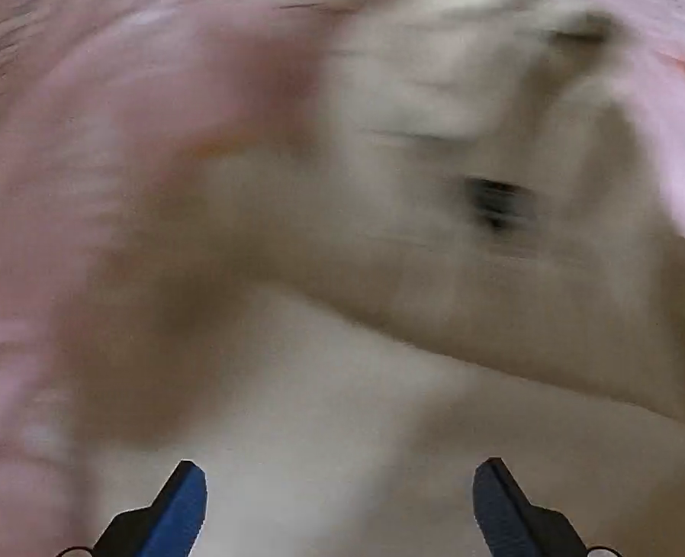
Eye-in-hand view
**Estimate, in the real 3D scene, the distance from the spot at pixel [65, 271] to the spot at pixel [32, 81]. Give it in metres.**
Best guess: 0.213 m.

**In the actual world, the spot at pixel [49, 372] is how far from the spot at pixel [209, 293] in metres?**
Estimated: 0.096 m.

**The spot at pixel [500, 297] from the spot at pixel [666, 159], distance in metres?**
Straight line: 0.219 m.

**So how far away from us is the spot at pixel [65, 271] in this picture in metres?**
It's 0.230 m away.

